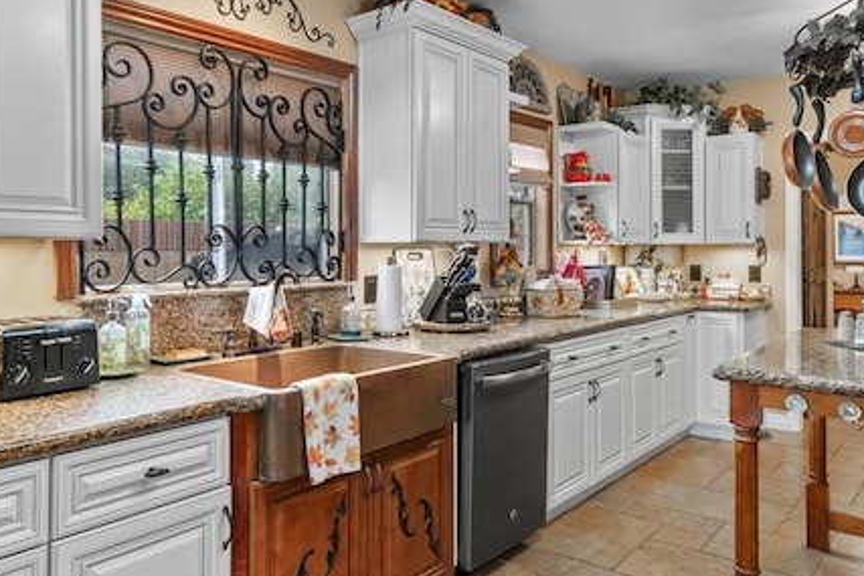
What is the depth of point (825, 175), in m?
2.852
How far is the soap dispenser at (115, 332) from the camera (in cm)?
210.9
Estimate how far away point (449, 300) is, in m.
3.250
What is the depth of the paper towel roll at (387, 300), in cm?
308.8
